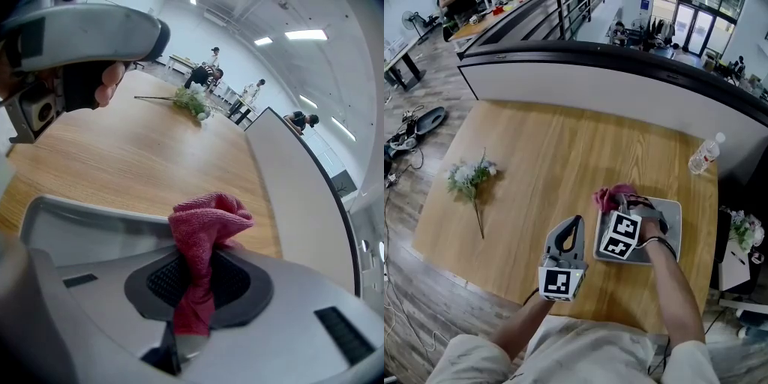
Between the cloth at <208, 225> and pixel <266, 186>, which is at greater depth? pixel <266, 186>
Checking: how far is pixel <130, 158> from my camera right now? 8.4 inches
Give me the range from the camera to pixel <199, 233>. 3.3 inches
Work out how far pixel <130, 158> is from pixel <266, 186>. 21.3 inches
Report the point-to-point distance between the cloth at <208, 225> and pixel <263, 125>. 31.1 inches
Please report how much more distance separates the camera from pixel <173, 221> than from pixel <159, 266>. 0.9 inches
